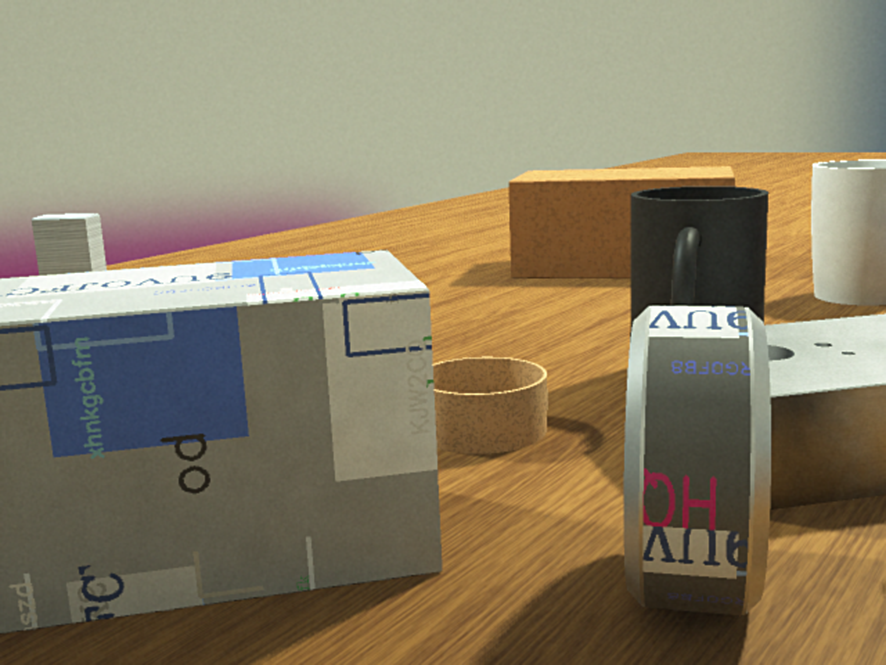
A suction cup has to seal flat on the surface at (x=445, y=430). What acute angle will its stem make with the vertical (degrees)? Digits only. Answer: 88
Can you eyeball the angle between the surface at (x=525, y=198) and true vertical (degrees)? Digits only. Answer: 0
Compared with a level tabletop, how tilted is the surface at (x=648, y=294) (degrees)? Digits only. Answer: 90
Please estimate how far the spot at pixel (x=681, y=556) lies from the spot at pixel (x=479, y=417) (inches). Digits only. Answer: 6
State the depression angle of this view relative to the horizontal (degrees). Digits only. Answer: 14
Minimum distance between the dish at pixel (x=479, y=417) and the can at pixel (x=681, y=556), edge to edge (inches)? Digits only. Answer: 3
